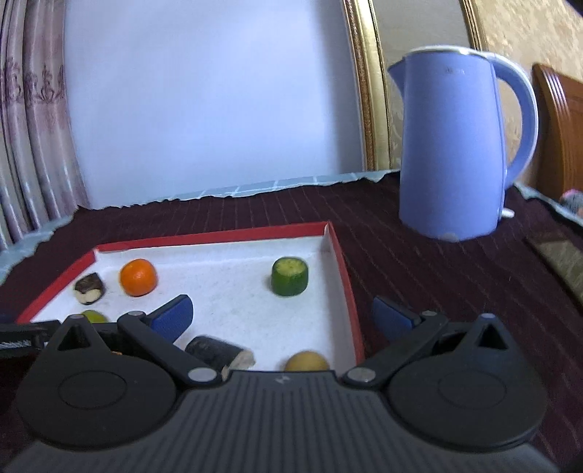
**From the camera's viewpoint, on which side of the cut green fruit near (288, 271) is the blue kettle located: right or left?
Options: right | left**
right

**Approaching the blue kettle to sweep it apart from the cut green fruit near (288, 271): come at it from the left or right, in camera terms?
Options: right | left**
left

